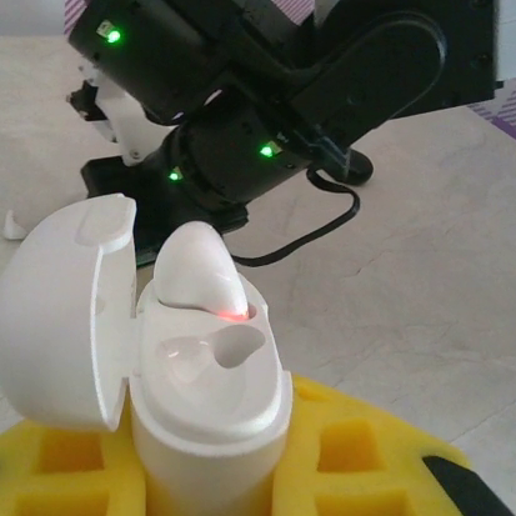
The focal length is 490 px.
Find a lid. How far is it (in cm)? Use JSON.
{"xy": [64, 305], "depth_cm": 5.8}
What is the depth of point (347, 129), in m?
0.195
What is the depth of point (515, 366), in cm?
38.5
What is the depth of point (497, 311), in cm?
42.8
